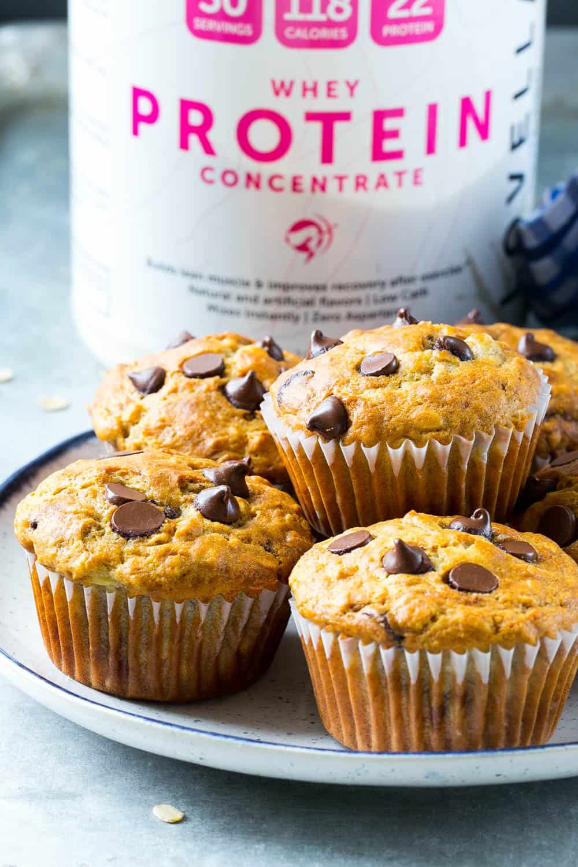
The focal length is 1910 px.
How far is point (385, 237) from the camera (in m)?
0.617
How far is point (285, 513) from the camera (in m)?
0.473
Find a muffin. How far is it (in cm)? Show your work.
Position in the image: (160, 571)
Edge pixels: (20, 543), (288, 592)
Span in pixels = √((288 − 20)² + (592 − 543)²) = 272 px
True span ≈ 6.5 cm
Distance from the camera = focal length × true span ÷ span in pixels = 1910 × 6.5 ÷ 272 = 45.6 cm
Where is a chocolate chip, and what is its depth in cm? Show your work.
Position in the image: (137, 519)
Edge pixels: (110, 522), (164, 517)
Span in pixels = √((164 − 110)² + (522 − 517)²) = 54 px
True span ≈ 1.3 cm
Distance from the camera = focal length × true span ÷ span in pixels = 1910 × 1.3 ÷ 54 = 46.0 cm
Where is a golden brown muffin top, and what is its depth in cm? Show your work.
Position in the image: (178, 533)
Edge pixels: (17, 515), (311, 538)
Span in pixels = √((311 − 17)² + (538 − 515)²) = 295 px
True span ≈ 7.0 cm
Distance from the camera = focal length × true span ÷ span in pixels = 1910 × 7.0 ÷ 295 = 45.3 cm
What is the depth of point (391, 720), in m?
0.431
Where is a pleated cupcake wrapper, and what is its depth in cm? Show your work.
Position in the image: (406, 473)
Edge pixels: (292, 480), (531, 462)
Span in pixels = √((531 − 292)² + (480 − 462)²) = 240 px
True span ≈ 6.0 cm
Distance from the camera = focal length × true span ÷ span in pixels = 1910 × 6.0 ÷ 240 = 47.8 cm
